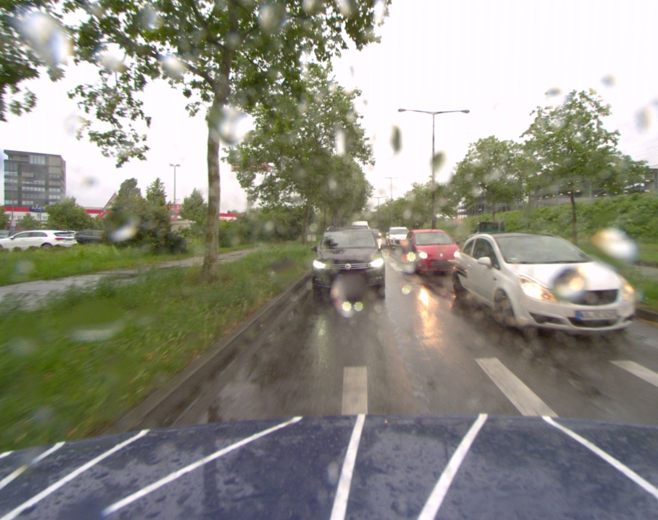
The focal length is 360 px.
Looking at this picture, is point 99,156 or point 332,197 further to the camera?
point 332,197

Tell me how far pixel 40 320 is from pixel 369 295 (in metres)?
6.26

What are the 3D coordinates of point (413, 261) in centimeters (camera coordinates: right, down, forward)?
(279, 2, 1148)

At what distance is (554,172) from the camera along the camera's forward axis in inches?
952

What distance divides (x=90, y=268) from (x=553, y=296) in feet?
49.8

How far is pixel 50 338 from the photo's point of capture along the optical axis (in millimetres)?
5411

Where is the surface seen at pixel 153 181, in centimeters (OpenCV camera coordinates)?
(-1611, -741, 3489)

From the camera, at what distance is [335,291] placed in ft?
26.8

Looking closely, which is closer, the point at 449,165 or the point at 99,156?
the point at 99,156

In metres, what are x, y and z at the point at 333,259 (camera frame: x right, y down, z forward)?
(0.15, -0.02, 8.36)

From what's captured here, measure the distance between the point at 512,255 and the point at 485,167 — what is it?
33118mm

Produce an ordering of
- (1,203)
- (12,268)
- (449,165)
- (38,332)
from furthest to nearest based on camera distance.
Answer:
(1,203) → (449,165) → (12,268) → (38,332)

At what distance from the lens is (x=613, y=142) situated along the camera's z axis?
70.2 ft

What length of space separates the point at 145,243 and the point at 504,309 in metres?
19.2

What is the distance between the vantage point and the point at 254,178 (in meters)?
23.4

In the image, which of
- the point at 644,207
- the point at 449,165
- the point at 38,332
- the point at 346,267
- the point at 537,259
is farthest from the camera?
the point at 449,165

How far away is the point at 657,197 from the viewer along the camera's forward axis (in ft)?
117

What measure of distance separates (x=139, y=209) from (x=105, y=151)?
35.0 feet

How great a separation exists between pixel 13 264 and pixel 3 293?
615 cm

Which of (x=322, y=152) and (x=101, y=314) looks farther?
(x=322, y=152)

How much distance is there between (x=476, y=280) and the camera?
6.17 m

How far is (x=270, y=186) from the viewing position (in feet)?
81.8

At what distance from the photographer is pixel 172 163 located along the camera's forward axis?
197ft
